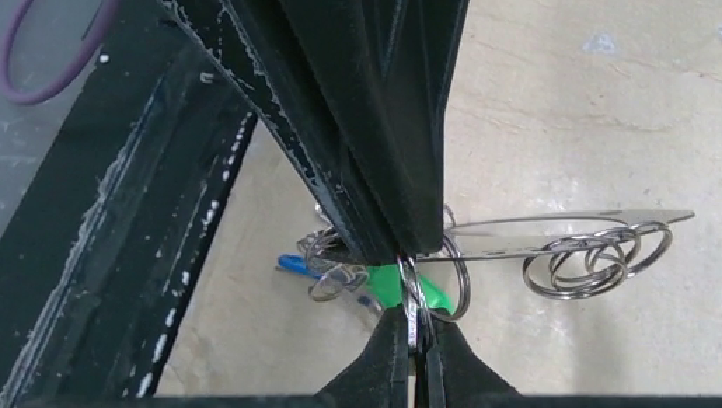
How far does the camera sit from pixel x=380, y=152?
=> 10.4 centimeters.
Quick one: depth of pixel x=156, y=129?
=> 35.4 centimeters.
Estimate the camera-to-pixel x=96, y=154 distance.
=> 35.3 centimeters.
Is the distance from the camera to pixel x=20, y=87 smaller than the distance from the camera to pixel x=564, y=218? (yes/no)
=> No.
